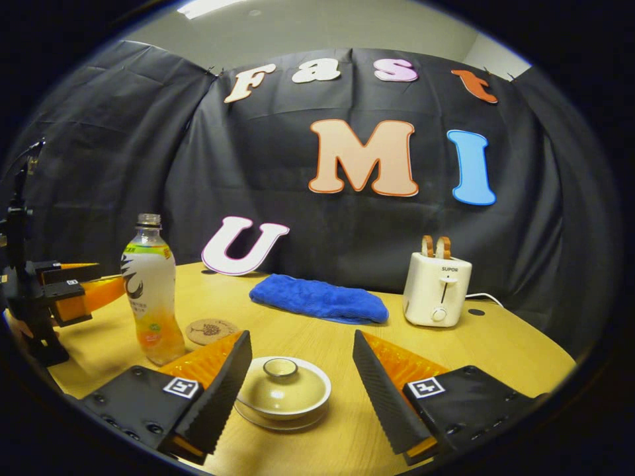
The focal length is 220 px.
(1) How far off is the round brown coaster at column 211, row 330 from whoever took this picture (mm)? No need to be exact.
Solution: 301 millimeters
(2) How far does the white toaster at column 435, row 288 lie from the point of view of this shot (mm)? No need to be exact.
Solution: 365 millimeters
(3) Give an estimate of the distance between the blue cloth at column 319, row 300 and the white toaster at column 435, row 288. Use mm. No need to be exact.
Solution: 258 millimeters
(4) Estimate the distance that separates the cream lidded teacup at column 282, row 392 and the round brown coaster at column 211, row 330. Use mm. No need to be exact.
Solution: 240 millimeters
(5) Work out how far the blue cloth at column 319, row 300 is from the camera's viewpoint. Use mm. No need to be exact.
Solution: 471 millimeters
